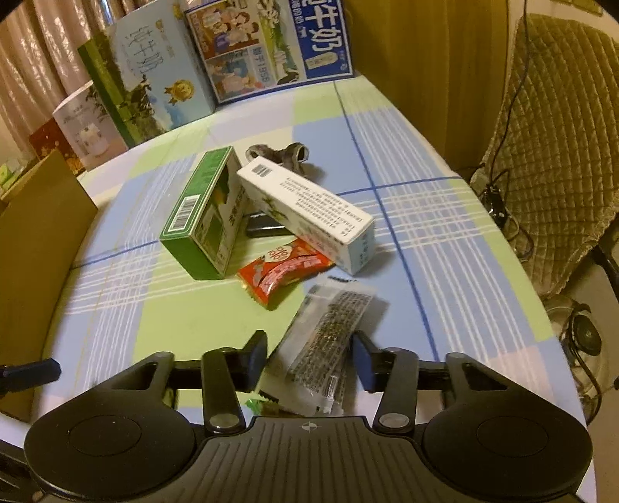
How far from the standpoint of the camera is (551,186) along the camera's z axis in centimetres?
45.4

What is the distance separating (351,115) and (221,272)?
0.289 metres

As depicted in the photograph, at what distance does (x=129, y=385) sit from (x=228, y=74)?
571mm

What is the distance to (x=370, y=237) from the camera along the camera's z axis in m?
0.189

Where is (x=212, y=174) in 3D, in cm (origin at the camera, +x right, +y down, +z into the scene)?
(-8.1, -8.0, 22.9)

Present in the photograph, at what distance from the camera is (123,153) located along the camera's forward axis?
0.500 metres

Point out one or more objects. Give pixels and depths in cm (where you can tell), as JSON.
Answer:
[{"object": "clear seaweed packet", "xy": [329, 348]}, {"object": "checked bench", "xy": [445, 240], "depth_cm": 21.1}]

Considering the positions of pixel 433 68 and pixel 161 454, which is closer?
pixel 161 454

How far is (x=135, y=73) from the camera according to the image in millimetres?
375

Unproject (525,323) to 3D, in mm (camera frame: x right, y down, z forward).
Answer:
(148, 38, 154)

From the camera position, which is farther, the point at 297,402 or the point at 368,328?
the point at 368,328

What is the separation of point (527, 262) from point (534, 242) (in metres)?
0.068

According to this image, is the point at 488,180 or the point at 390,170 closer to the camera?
the point at 390,170

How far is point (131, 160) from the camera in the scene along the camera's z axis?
0.453m

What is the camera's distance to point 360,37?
1.567 ft

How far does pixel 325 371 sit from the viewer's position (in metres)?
0.138

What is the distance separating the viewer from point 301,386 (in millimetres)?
135

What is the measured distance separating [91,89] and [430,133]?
826 millimetres
